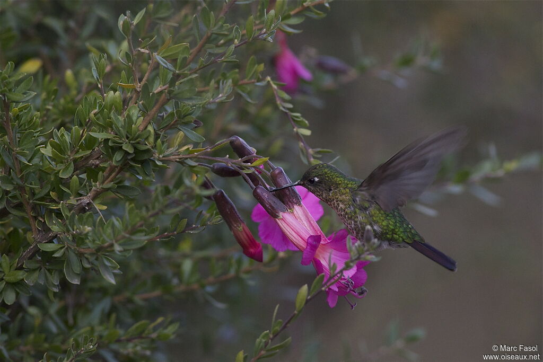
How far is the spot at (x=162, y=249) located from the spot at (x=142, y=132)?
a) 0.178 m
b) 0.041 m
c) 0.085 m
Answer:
a
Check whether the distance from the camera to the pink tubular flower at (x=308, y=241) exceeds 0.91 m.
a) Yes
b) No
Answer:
b
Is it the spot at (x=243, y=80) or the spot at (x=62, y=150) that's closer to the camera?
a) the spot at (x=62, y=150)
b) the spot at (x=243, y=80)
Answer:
a
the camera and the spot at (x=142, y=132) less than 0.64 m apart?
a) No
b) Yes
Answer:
b
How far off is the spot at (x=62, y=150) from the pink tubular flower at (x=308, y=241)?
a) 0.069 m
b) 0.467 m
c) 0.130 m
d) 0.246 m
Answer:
c
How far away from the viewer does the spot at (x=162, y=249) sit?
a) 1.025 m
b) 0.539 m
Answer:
b
